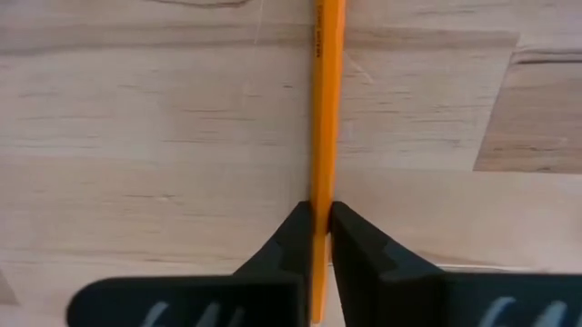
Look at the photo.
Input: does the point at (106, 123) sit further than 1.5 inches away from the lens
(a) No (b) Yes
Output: (b) Yes
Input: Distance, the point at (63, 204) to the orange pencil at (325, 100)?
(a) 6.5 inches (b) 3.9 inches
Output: (b) 3.9 inches
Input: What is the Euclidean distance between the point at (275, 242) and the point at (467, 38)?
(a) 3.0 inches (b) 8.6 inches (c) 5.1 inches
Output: (a) 3.0 inches
